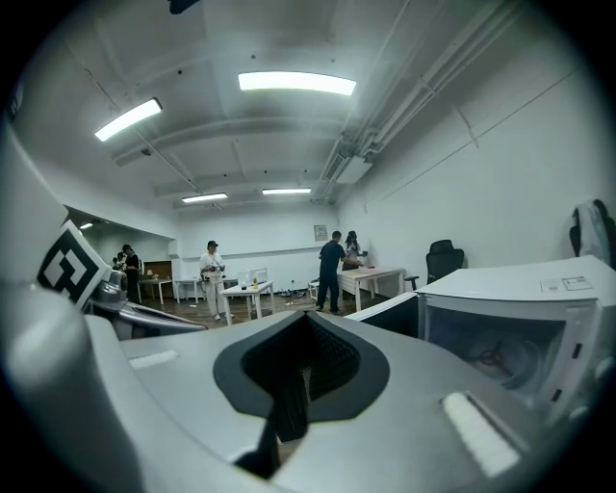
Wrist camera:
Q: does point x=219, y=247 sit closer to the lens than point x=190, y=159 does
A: no
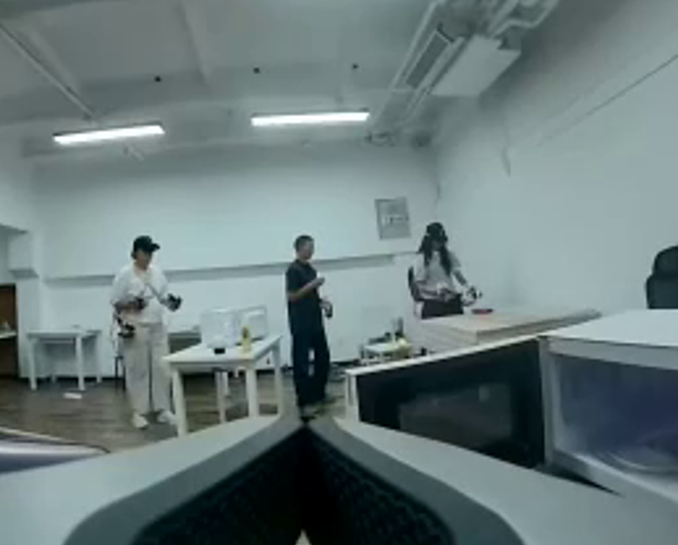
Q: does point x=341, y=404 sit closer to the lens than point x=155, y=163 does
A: yes
